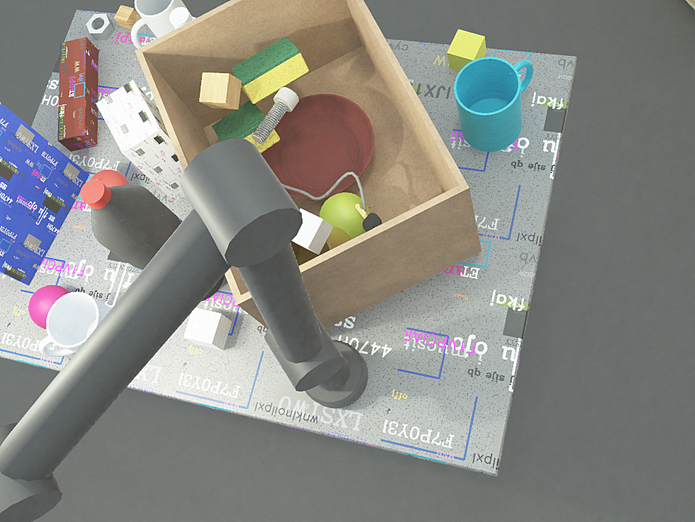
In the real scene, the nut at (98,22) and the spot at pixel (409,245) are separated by 75.3 cm, point to point.
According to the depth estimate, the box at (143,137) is 110.5 cm from the camera.
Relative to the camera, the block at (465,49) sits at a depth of 119.4 cm.
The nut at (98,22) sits 140.5 cm from the camera.
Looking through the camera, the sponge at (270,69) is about 112.3 cm away.
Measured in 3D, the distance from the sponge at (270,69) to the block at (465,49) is 29.2 cm.
